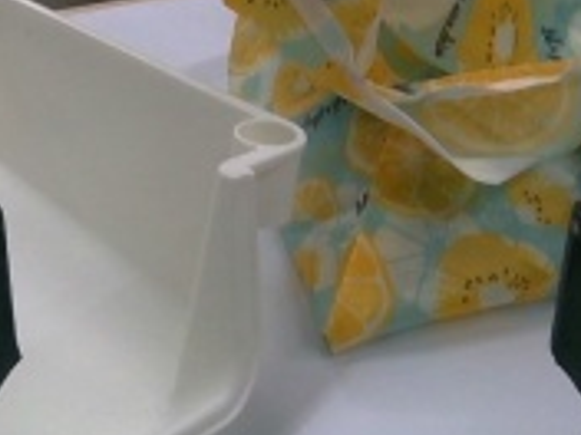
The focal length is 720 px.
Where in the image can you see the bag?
(572, 51)

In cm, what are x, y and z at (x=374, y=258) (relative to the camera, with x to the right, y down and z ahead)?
(2.7, 1.4, 24.3)

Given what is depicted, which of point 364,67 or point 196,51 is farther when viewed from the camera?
point 196,51

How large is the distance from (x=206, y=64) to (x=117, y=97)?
8.88 inches

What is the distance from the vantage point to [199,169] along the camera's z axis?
0.723 ft

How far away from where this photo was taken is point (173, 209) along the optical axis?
0.774 ft

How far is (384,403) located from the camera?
23.2 cm

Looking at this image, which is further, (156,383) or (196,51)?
(196,51)

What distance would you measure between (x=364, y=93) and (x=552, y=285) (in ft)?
0.334

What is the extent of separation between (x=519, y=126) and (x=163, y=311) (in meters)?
0.132

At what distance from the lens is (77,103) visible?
9.95 inches

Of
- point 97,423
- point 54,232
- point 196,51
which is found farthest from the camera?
point 196,51

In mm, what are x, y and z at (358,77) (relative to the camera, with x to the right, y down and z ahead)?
(19, -40, 205)

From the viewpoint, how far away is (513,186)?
0.842 ft

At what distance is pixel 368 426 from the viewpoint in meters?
0.223

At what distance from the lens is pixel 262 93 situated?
1.009 ft

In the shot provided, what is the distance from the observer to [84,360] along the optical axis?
227 mm
